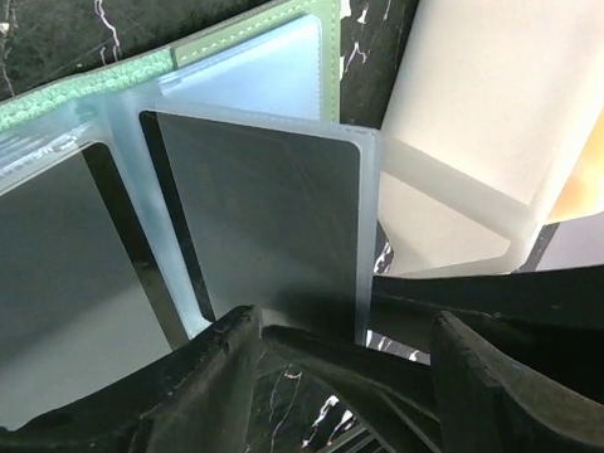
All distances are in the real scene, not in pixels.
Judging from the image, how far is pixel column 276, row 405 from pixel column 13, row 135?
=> 20 cm.
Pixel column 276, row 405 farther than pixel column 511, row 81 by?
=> 10 cm.
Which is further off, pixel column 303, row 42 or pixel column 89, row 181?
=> Pixel column 303, row 42.
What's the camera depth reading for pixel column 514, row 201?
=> 18 cm.
